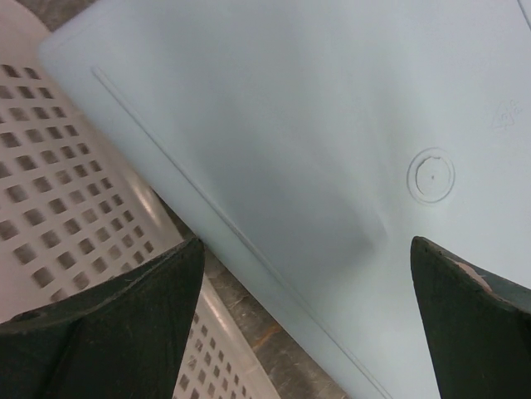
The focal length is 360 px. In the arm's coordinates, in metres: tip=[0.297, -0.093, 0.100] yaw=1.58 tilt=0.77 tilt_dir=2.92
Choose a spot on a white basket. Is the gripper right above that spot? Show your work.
White basket: pixel (63, 222)
Where the gripper would land: (303, 243)
Offset right in the image ≈ -0.099 m
Offset up in the image ≈ 0.010 m
Image right, in the arm's axes = (cos(yaw), sin(yaw)) = (cos(1.58), sin(1.58)) = (-0.009, 1.000)
Image up, in the arm's axes = (-sin(yaw), cos(yaw)) = (-1.000, -0.009)
Move = offset right × image right + offset up × image up = -0.099 × (-0.009, 1.000) + 0.010 × (-1.000, -0.009) = (-0.009, -0.099) m
Goal = tip + move = (0.297, -0.093) + (-0.009, -0.099) = (0.288, -0.192) m
Distance to move = √((-0.009)² + (-0.099)²) = 0.099 m
Lined up (within 0.02 m)? 0.099 ≥ 0.02, so no
